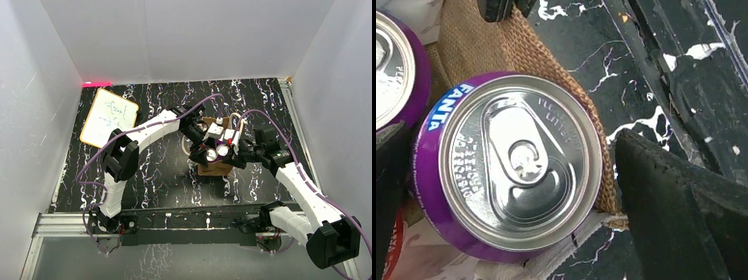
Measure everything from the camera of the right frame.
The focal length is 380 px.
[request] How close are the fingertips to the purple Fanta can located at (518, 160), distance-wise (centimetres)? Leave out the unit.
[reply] 3.8
